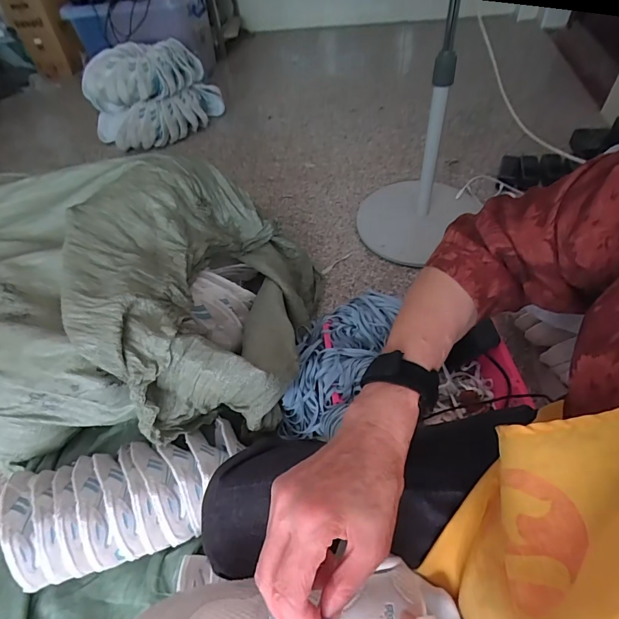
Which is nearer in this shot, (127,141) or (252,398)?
(252,398)

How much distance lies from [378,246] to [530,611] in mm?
1117

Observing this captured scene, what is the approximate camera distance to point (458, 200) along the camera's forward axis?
1479mm

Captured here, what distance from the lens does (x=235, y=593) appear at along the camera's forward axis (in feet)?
0.98

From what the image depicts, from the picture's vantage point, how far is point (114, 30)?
1413 millimetres

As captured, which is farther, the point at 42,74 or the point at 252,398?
the point at 42,74

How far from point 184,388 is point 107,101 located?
1.27 meters

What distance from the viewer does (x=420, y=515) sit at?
336 millimetres

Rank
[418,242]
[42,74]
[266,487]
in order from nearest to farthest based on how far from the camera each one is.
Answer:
[266,487] → [418,242] → [42,74]

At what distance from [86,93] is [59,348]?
4.109 ft

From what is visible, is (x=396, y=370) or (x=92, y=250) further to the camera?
(x=92, y=250)

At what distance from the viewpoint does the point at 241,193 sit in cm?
102.3

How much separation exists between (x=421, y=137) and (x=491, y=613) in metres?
2.27

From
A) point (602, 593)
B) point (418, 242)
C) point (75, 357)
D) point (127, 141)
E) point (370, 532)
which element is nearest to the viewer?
point (602, 593)

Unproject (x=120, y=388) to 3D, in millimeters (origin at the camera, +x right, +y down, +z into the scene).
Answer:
(-337, 141, 705)

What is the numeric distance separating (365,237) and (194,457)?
854mm

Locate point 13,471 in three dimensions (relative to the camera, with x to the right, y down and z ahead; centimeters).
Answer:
(-60.8, 33.3, 81.2)

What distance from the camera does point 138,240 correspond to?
81.7 cm

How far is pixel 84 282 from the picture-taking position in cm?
71.5

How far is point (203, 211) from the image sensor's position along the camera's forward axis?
930 millimetres

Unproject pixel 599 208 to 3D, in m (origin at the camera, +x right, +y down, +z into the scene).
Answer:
(0.192, -0.067, 0.262)

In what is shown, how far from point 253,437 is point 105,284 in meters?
0.41

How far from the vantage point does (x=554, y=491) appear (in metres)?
0.25
